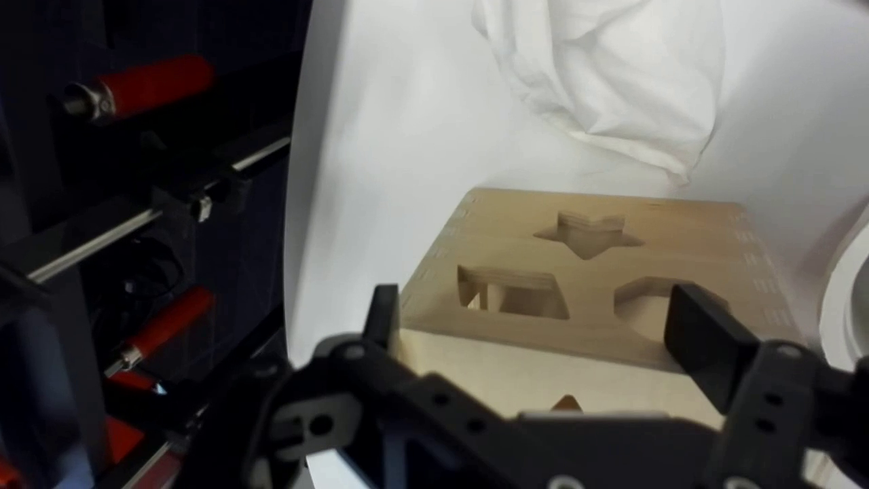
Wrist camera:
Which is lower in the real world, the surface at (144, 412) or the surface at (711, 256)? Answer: surface at (711, 256)
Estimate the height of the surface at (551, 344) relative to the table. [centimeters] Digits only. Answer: 13.1
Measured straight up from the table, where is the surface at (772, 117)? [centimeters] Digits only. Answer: 0.0
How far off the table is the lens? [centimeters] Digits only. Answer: 25.6
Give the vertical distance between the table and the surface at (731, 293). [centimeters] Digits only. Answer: 8.9
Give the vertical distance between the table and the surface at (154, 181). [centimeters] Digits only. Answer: 10.0
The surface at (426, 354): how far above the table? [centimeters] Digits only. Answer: 13.7
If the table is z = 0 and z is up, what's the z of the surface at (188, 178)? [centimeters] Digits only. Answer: 8.7
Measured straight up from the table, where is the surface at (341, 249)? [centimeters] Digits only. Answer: 0.0
